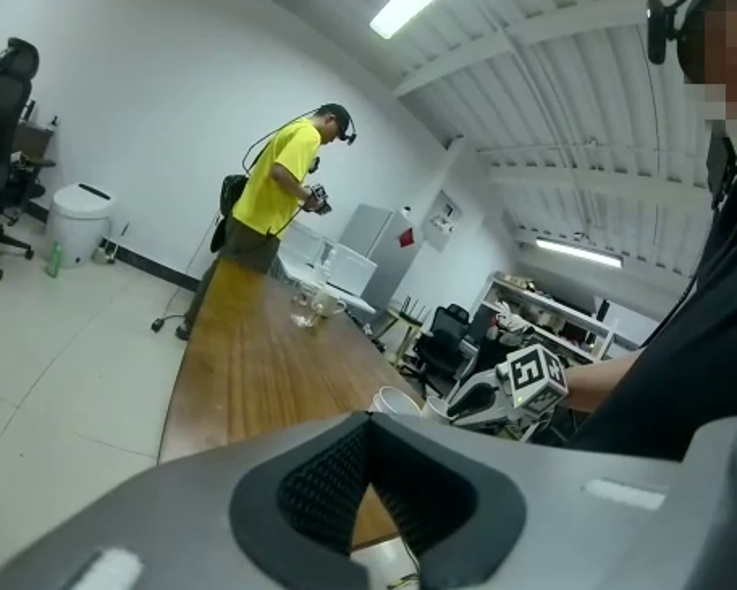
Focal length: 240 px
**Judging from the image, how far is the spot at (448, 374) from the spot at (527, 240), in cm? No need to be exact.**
269 cm

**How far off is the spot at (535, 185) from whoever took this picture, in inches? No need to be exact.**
90 in

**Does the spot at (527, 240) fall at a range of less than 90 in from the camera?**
no

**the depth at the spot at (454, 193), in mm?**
2719 mm

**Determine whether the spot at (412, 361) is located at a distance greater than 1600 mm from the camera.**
yes

